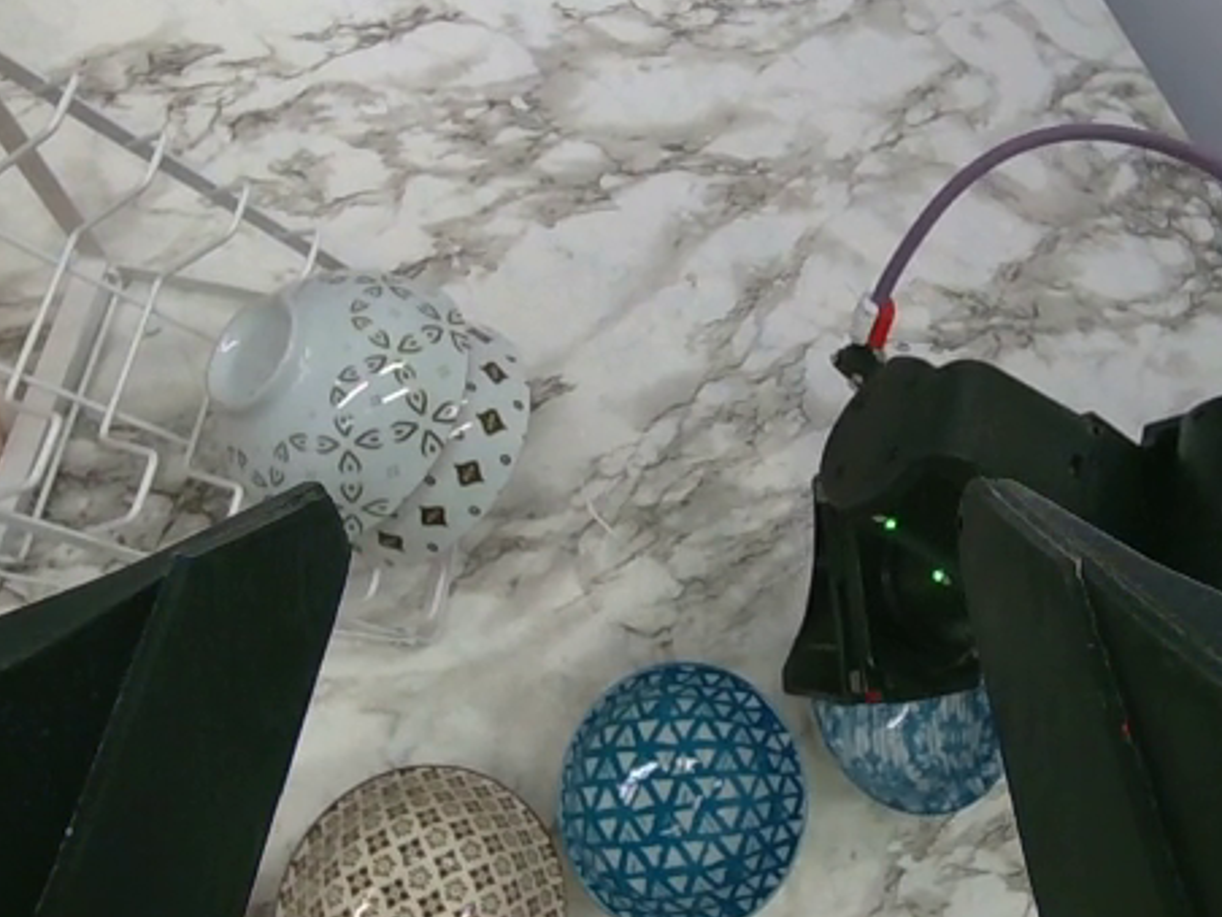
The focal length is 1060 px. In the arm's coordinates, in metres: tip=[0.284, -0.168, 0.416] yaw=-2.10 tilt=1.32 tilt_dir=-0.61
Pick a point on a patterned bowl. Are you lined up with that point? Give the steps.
Patterned bowl: pixel (682, 777)
Spot straight below the gripper: (411, 755)
Gap right in the image ~ 0.108 m
Gap up in the image ~ -0.012 m
Image right, in the arm's axes = (cos(yaw), sin(yaw)) = (cos(-2.10), sin(-2.10)) = (-0.505, -0.863)
Image up, in the arm's axes = (-sin(yaw), cos(yaw)) = (0.863, -0.505)
Move = gap right * image right + gap up * image up = 0.108 * (-0.505, -0.863) + (-0.012) * (0.863, -0.505) = (-0.065, -0.087) m
Goal = tip + move = (0.284, -0.168) + (-0.065, -0.087) = (0.219, -0.255) m
Distance to move = sqrt((-0.065)**2 + (-0.087)**2) = 0.109 m
Lined up (within 0.02 m)? 0.109 >= 0.02, so no
